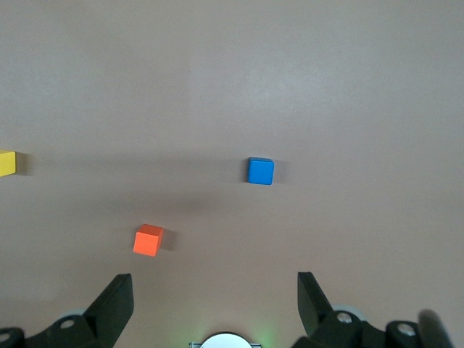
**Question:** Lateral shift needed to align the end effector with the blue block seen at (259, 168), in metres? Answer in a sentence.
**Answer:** Measured sideways from the fingers, the position of the blue block seen at (259, 168) is 0.069 m to the right.

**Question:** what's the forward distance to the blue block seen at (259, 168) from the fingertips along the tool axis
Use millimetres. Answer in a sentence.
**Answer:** The forward distance from the fingertips along the gripper's axis to the blue block seen at (259, 168) is 426 mm.

